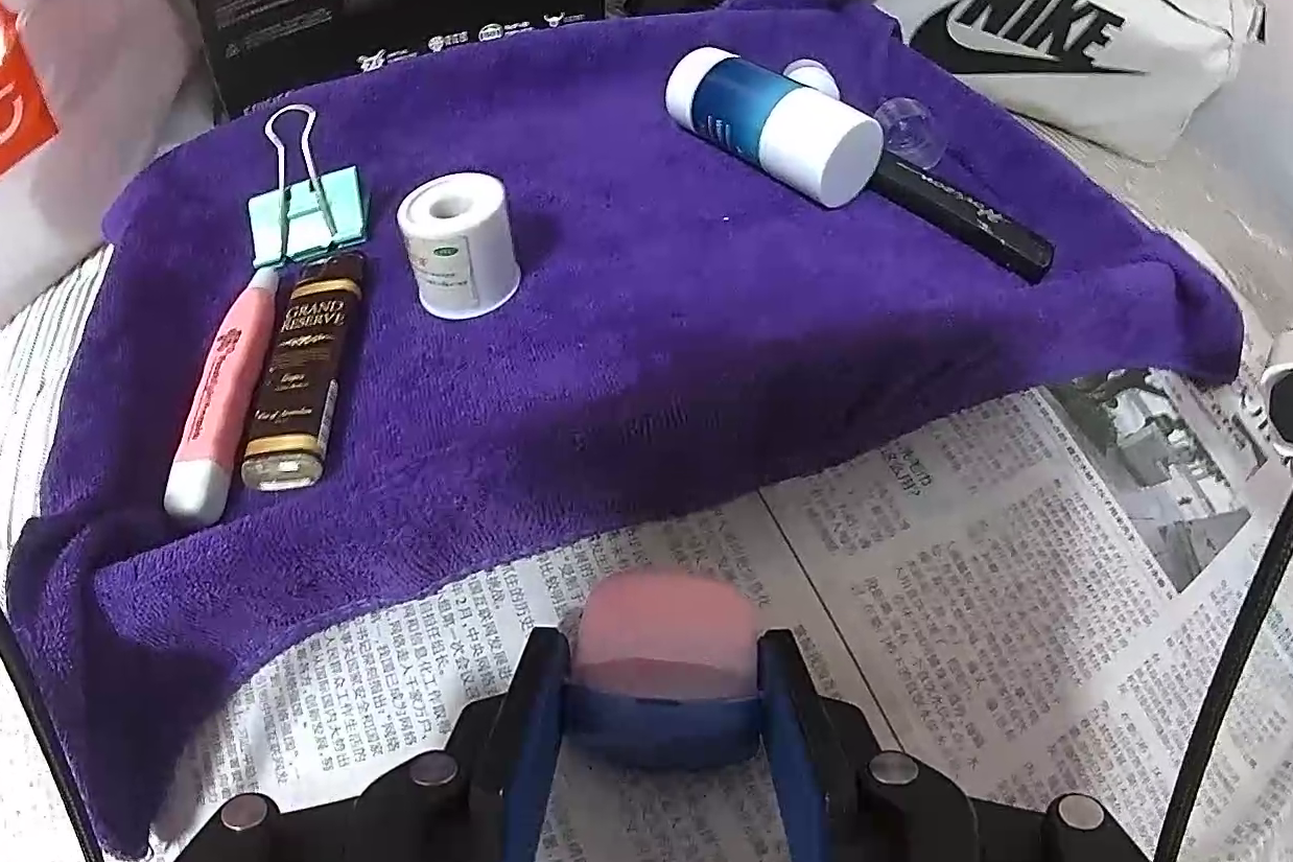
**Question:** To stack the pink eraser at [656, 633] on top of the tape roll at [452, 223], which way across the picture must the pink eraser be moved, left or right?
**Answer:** Left.

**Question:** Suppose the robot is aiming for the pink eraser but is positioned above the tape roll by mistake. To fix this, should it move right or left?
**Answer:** Right.

